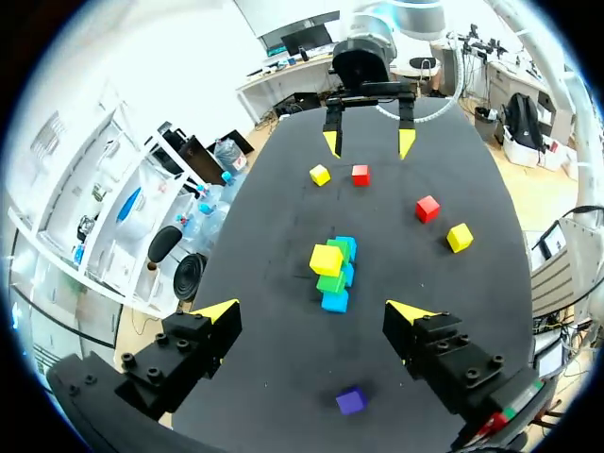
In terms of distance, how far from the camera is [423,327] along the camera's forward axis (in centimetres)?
6.2

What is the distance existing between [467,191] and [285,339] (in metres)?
0.433

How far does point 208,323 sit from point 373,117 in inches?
25.04

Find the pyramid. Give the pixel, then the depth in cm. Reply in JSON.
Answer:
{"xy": [332, 268], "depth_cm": 23.2}

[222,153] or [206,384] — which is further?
[222,153]

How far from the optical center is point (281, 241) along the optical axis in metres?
0.393

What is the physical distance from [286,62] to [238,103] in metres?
0.897

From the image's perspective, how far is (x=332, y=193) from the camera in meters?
0.411

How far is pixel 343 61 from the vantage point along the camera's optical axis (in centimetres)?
18.0

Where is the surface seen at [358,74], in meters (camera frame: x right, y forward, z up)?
(0.063, 0.200, 0.210)

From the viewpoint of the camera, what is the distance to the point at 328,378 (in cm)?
23.1

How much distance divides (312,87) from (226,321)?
334.4 cm

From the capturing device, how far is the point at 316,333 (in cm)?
27.6

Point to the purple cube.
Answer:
(350, 400)

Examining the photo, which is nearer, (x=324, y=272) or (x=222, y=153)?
(x=324, y=272)

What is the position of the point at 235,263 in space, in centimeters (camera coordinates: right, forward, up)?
(-16.5, 40.5, -7.2)

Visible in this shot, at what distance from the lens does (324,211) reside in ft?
1.290

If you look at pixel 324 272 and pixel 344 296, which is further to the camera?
pixel 344 296

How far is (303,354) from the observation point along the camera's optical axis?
0.264 metres
